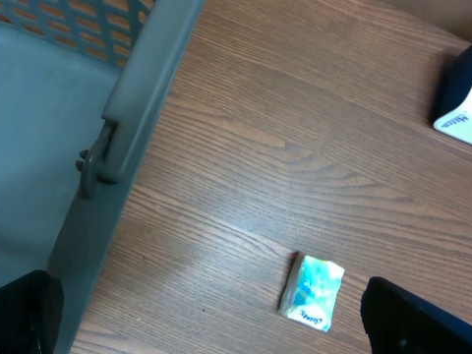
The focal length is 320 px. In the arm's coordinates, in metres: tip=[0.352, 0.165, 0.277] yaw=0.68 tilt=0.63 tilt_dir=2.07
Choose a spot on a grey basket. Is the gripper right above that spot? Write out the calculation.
Grey basket: at (14, 68)
Going straight down, the gripper lands at: (176, 245)
Offset right in the image ≈ -0.199 m
Offset up in the image ≈ 0.206 m
Image right, in the arm's axes = (cos(yaw), sin(yaw)) = (cos(0.68), sin(0.68)) = (0.778, 0.629)
Image up, in the arm's axes = (-sin(yaw), cos(yaw)) = (-0.629, 0.778)
Move = offset right · image right + offset up · image up = -0.199 · (0.778, 0.629) + 0.206 · (-0.629, 0.778) = (-0.284, 0.035) m
Target = tip + move = (0.352, 0.165) + (-0.284, 0.035) = (0.068, 0.200) m
Distance to move = √((-0.284)² + 0.035²) = 0.286 m
Lined up (within 0.02 m)? 0.286 ≥ 0.02, so no
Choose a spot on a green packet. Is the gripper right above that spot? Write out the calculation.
Green packet: at (313, 284)
Going straight down, the gripper lands at: (176, 245)
Offset right in the image ≈ 0.149 m
Offset up in the image ≈ -0.041 m
Image right, in the arm's axes = (cos(yaw), sin(yaw)) = (cos(0.68), sin(0.68)) = (0.778, 0.629)
Image up, in the arm's axes = (-sin(yaw), cos(yaw)) = (-0.629, 0.778)
Move = offset right · image right + offset up · image up = 0.149 · (0.778, 0.629) + (-0.041) · (-0.629, 0.778) = (0.142, 0.062) m
Target = tip + move = (0.352, 0.165) + (0.142, 0.062) = (0.494, 0.227) m
Distance to move = √(0.142² + 0.062²) = 0.155 m
Lined up (within 0.02 m)? 0.155 ≥ 0.02, so no
